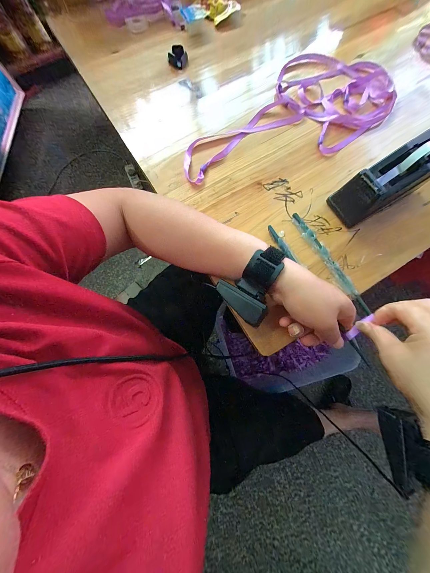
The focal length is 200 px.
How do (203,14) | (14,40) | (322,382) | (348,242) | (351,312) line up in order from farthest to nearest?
1. (14,40)
2. (322,382)
3. (203,14)
4. (348,242)
5. (351,312)

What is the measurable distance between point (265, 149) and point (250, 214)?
0.443 feet

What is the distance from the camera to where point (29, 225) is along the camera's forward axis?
18.2 cm

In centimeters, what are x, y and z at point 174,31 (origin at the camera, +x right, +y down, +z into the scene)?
(-8.7, -55.4, 43.1)

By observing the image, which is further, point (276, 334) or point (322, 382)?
point (322, 382)

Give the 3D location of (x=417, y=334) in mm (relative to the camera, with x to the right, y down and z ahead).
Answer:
(207, 50, 203)

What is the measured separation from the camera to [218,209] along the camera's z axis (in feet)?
1.057

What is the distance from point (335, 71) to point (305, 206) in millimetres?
328

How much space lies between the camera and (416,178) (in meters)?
0.270

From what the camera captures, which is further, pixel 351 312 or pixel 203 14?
pixel 203 14

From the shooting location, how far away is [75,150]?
1.511 meters

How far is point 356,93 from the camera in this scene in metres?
0.380

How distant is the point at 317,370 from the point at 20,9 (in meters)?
2.619

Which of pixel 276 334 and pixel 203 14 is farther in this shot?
pixel 203 14

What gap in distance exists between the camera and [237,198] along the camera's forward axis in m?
0.328

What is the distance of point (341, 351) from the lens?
0.795 m

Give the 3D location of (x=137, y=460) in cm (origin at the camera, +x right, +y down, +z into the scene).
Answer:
(-6.6, 14.8, 16.9)

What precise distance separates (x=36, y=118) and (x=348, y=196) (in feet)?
6.788

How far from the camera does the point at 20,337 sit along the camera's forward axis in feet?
0.504

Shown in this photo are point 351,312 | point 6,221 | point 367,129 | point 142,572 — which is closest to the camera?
point 142,572

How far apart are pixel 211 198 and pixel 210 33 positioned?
411 mm

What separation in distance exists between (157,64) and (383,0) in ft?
1.888

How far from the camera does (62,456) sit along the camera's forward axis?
142 millimetres
